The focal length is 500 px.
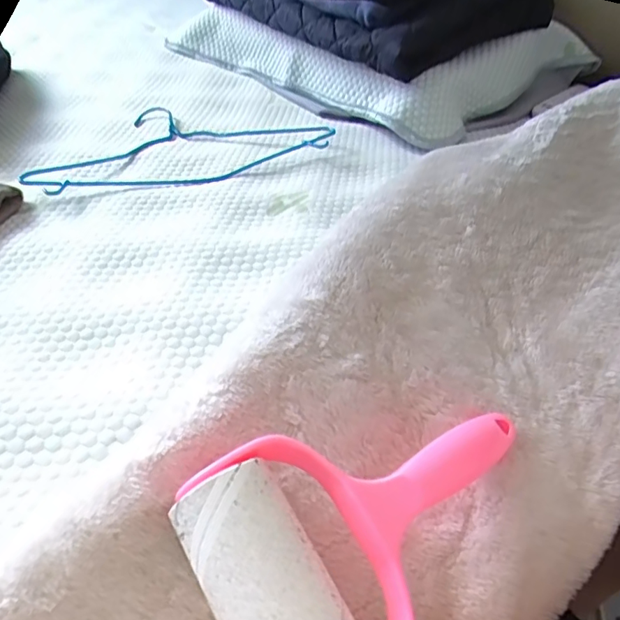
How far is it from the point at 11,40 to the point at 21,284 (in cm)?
85.5

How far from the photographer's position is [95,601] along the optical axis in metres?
0.200

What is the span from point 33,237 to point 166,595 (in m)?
0.418

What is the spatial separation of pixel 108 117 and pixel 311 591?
29.44 inches

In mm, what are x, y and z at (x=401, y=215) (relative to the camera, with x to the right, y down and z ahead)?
(71, -74, 392)

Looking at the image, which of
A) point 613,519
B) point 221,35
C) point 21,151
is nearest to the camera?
point 613,519

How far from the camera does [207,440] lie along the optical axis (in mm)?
255

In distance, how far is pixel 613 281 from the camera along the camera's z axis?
1.259 ft

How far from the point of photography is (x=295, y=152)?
67.6 centimetres

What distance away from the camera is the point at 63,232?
51.5cm

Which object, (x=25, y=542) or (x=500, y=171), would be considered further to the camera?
(x=500, y=171)

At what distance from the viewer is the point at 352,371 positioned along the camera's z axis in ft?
0.984

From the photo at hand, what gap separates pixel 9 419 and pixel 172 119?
0.550 m

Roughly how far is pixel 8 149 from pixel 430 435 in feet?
2.191

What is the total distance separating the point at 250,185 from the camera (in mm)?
610

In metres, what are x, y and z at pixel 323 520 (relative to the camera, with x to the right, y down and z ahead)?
(0.007, 0.106, 0.251)

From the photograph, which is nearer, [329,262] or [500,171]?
[329,262]

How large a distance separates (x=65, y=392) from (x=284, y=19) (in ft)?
2.298

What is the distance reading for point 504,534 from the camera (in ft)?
0.860

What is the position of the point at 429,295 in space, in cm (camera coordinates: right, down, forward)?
(8.4, -1.0, 35.2)

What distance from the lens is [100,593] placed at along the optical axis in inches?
7.98

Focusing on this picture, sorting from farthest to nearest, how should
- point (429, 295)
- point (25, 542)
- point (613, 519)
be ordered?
point (429, 295) > point (613, 519) > point (25, 542)

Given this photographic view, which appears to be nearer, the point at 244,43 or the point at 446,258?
the point at 446,258
